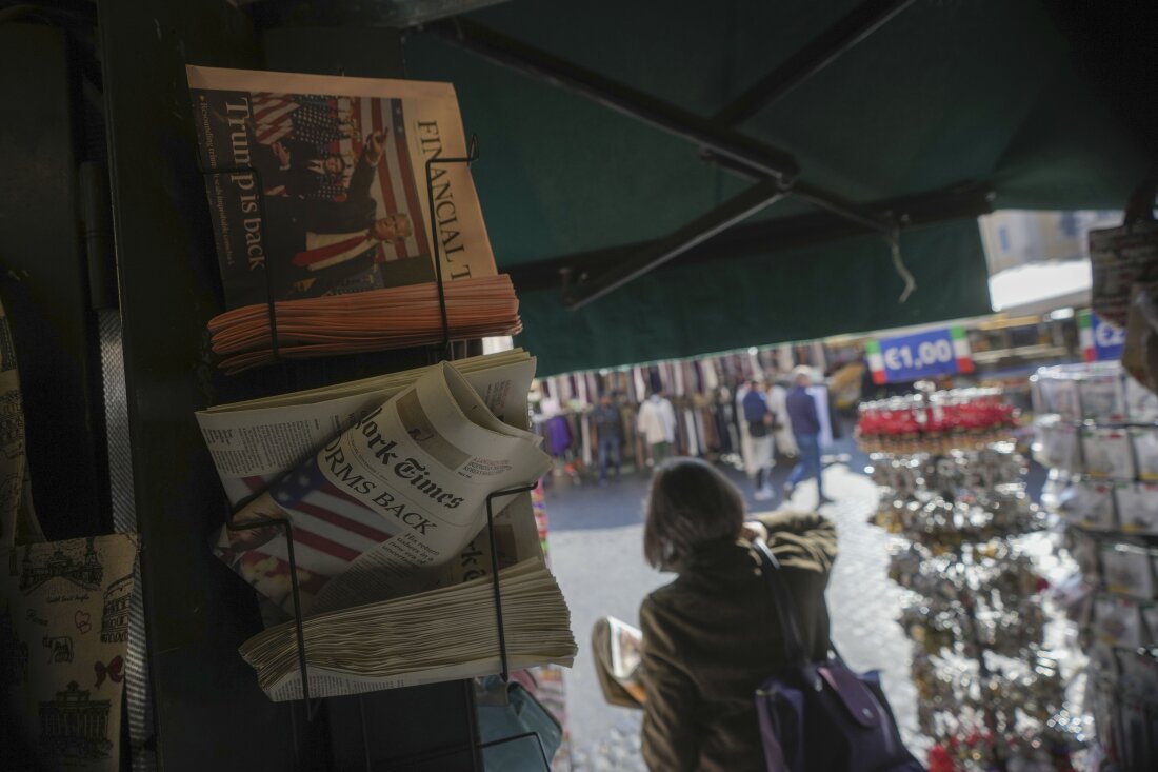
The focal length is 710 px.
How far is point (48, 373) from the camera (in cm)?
69.0
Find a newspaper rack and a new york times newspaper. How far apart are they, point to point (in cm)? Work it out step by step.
Newspaper rack: at (493, 496), depth: about 66.8 cm
New york times newspaper: at (382, 495), depth: about 62.0 cm
Offset in the image plane: about 9.1 cm
Depth offset = 66.8 - 62.0 = 4.8 cm
Total distance = sqrt(offset in the image plane^2 + depth offset^2) = sqrt(9.1^2 + 4.8^2) = 10.3 cm
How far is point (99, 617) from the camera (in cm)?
61.4
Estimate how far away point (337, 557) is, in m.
0.662
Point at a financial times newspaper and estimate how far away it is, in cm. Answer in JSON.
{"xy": [333, 183], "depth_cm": 72.4}
